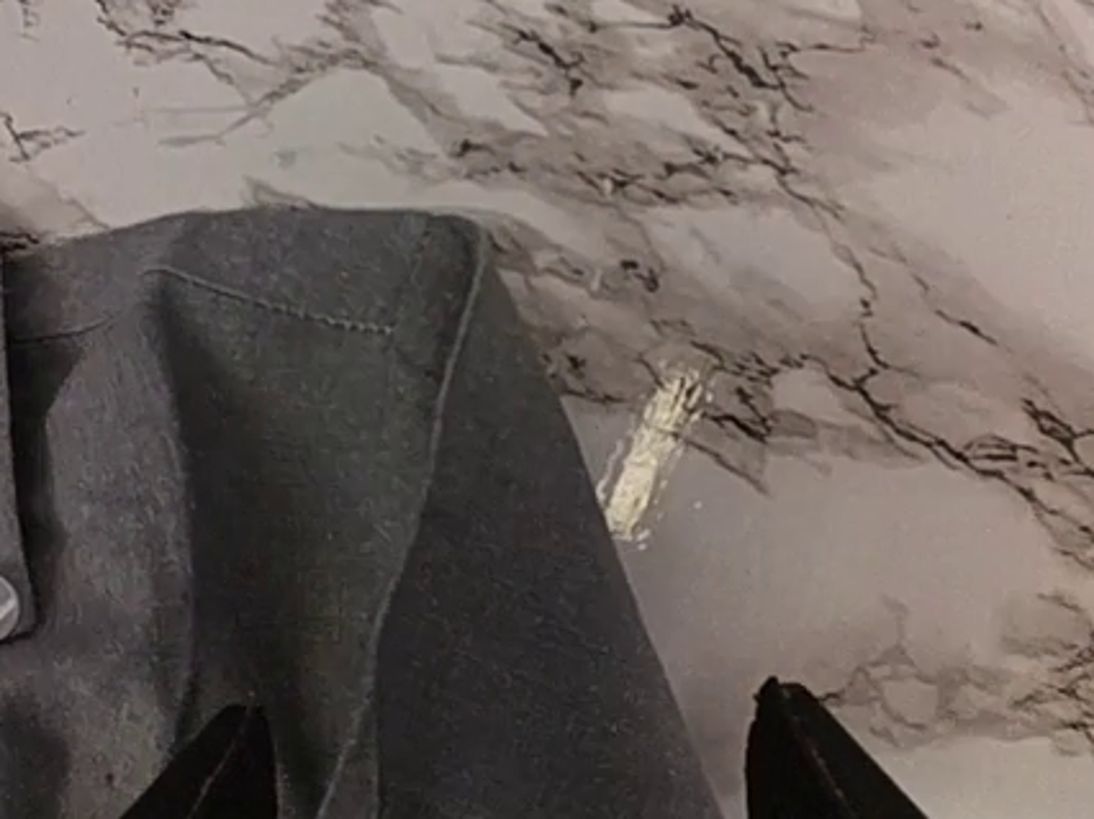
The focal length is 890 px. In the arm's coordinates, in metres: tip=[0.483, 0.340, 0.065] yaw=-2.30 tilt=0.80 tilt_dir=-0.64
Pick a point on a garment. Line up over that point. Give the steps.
Garment: at (60, 504)
Where the gripper would land: (524, 705)
Offset right in the picture ≈ -0.087 m
Offset up in the picture ≈ 0.032 m
Picture right, in the arm's axes = (cos(yaw), sin(yaw)) = (cos(-2.30), sin(-2.30)) = (-0.666, -0.746)
Picture up, in the arm's axes = (-sin(yaw), cos(yaw)) = (0.746, -0.666)
Move = offset right × picture right + offset up × picture up = -0.087 × (-0.666, -0.746) + 0.032 × (0.746, -0.666) = (0.082, 0.044) m
New position = tip + move = (0.483, 0.340) + (0.082, 0.044) = (0.565, 0.384) m
Length of the move = √(0.082² + 0.044²) = 0.093 m
Lined up to begin with (within 0.02 m)? 0.093 ≥ 0.02, so no
